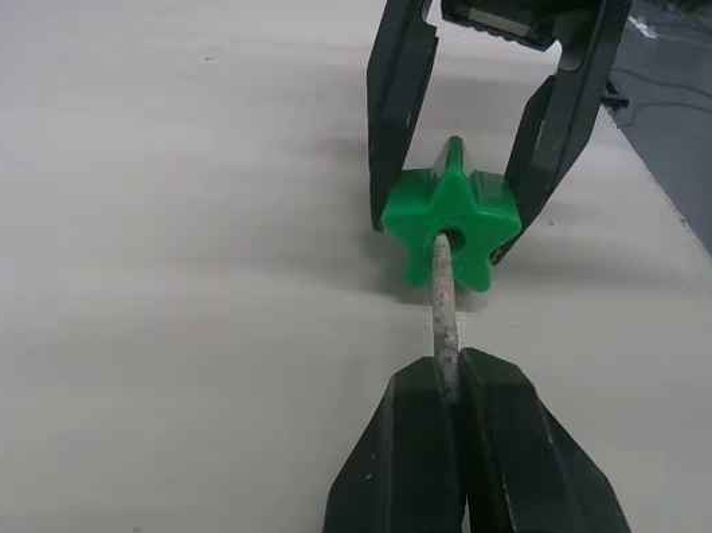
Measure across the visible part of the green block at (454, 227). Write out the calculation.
True size ~ 3.7 cm
Endpoints: (414, 170), (491, 280)
Apparent size = sqrt((491 - 414)**2 + (280 - 170)**2) = 134 px
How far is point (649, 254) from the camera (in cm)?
17.1
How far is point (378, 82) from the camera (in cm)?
13.7
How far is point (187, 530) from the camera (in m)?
0.09
